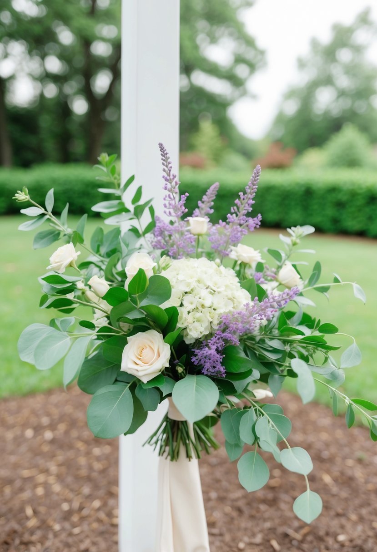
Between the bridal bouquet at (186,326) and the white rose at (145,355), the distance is 7.6 centimeters.
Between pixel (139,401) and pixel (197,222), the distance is 27.5 centimeters.
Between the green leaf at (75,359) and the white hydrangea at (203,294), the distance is 18.7 centimeters.
